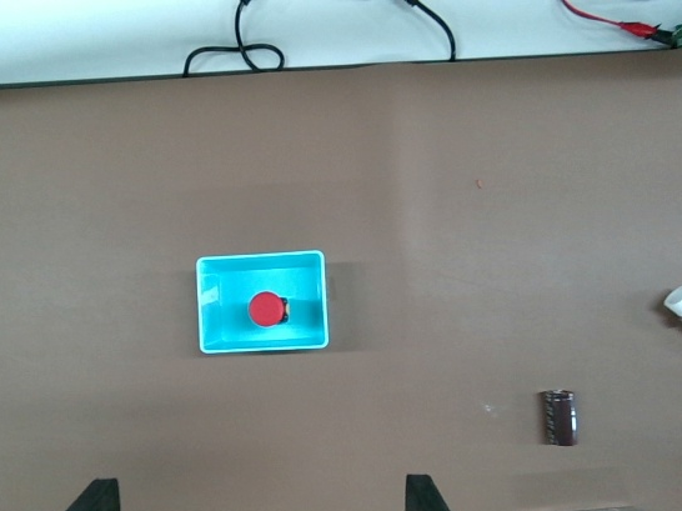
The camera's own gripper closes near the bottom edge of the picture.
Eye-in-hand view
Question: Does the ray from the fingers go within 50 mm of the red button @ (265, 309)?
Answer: yes

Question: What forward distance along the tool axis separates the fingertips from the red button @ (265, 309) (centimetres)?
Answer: 36.7 cm

